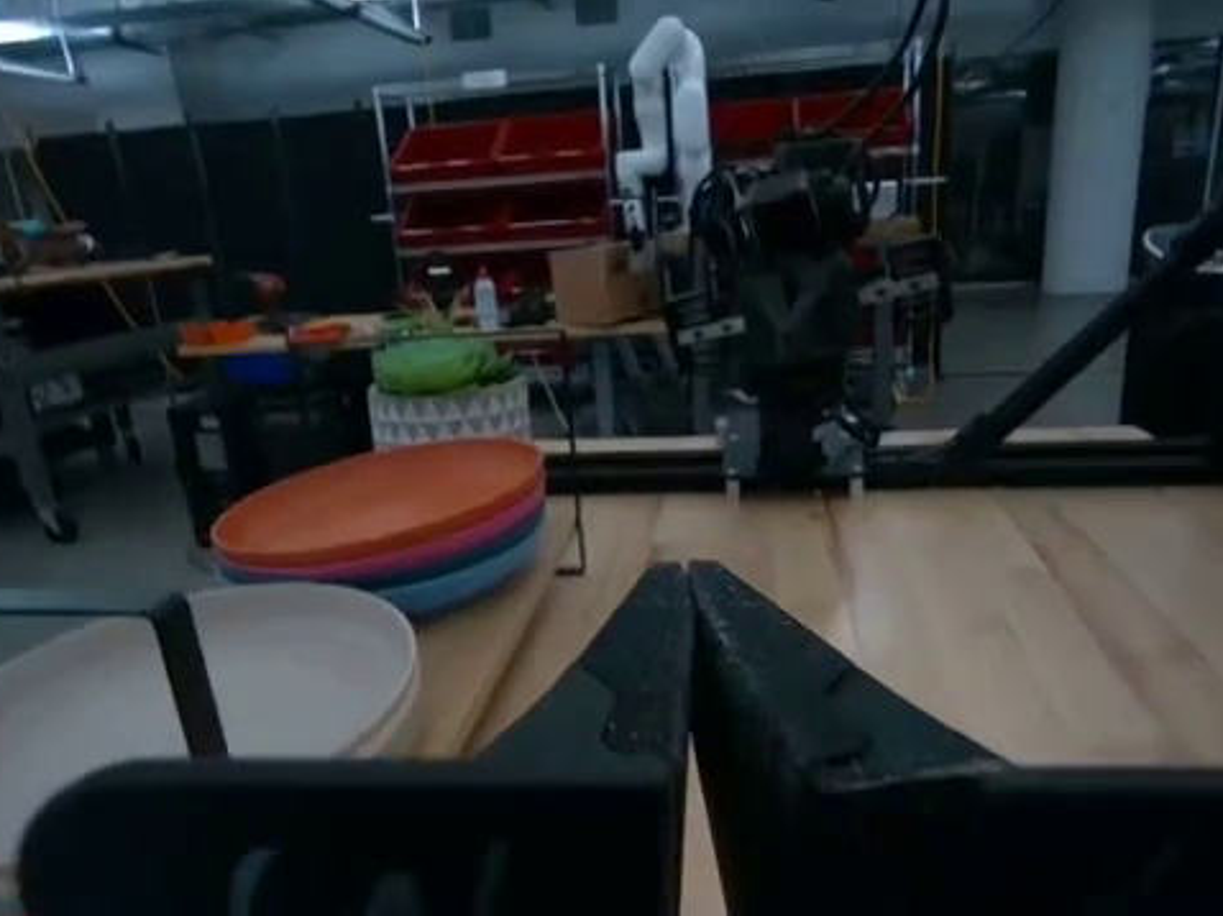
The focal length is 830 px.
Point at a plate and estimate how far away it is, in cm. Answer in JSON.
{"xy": [374, 505], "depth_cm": 52.1}
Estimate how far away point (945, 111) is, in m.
4.221
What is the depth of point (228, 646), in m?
0.398
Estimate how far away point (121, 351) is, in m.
3.326
